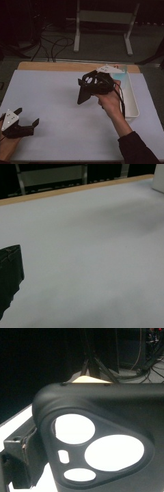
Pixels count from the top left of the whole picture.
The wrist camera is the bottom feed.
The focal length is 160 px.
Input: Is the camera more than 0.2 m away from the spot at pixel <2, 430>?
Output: yes
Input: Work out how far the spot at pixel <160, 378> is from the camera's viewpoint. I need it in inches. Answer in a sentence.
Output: Seen from the camera, the spot at pixel <160, 378> lies at a depth of 59.9 in.
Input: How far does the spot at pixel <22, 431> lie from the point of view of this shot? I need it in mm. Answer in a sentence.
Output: The spot at pixel <22, 431> is at a depth of 77 mm.
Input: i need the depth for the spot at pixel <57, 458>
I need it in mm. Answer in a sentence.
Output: Looking through the camera, the spot at pixel <57, 458> is about 82 mm away.
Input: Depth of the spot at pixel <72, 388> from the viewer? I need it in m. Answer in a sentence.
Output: The estimated depth of the spot at pixel <72, 388> from the camera is 0.066 m.
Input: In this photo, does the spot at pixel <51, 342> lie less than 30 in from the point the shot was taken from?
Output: no
